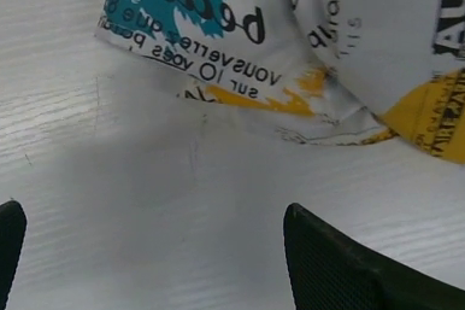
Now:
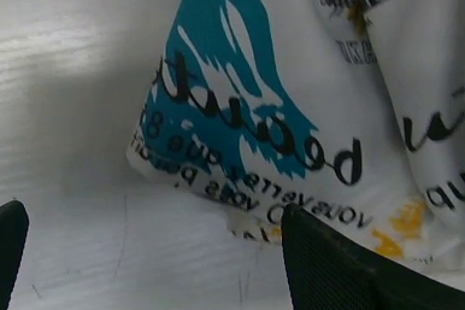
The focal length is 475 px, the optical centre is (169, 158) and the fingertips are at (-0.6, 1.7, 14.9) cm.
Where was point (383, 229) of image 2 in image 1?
[292, 88]
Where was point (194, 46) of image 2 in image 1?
out of view
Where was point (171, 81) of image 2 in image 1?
out of view
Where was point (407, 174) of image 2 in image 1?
[301, 40]
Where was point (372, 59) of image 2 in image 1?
out of view
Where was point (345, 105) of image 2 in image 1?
out of view
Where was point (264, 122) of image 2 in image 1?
out of view
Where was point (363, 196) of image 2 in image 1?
[271, 57]
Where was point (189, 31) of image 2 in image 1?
out of view
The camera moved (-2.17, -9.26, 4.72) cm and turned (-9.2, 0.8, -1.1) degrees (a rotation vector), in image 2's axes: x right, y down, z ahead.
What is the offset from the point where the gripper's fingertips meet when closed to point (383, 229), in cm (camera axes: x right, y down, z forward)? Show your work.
Same point in image 1: (292, 88)
Lens distortion: small
With the camera's turn undone = (292, 88) rotated by (9.2, -0.8, 1.1) degrees = (291, 10)
Shift in y = 10 − 229 = -219 px
Pixels from centre = 10 − 158 = -148 px
Depth = (focal length × move down − pixels from centre × move ahead) ÷ shift = (475 × (-9.26) − (-148) × 4.72) ÷ (-219) = (-4398.5 − (-698.56)) ÷ (-219) = -3699.94 ÷ (-219) = 16.9 cm
Right of the camera = (x − centre x) × depth ÷ focal length = (383 − 169) × 16.9 ÷ 475 = 7.6 cm
Down from the camera = (y − centre y) × depth ÷ focal length = (229 − 158) × 16.9 ÷ 475 = 2.5 cm
From the fingertips = (right, down, depth) − fingertips = (7.6, 2.5, 16.9) − (-0.6, 1.7, 14.9) = (8.2, 0.8, 2.0) cm
If I closed now, would that point be between the fingertips? no
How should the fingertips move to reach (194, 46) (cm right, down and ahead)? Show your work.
Same point in image 1: out of view, so can't triangulate
Depth ≈ 14.3 cm
Right of the camera = (x − centre x) × depth ÷ focal length = (194 − 169) × 14.3 ÷ 475 = 0.8 cm
Down from the camera = (y − centre y) × depth ÷ focal length = (46 − 158) × 14.3 ÷ 475 = -3.4 cm
From the fingertips = (right, down, depth) − fingertips = (0.8, -3.4, 14.3) − (-0.6, 1.7, 14.9) = (1.4, -5.1, -0.6) cm
If I closed now, would that point be between the fingertips? no
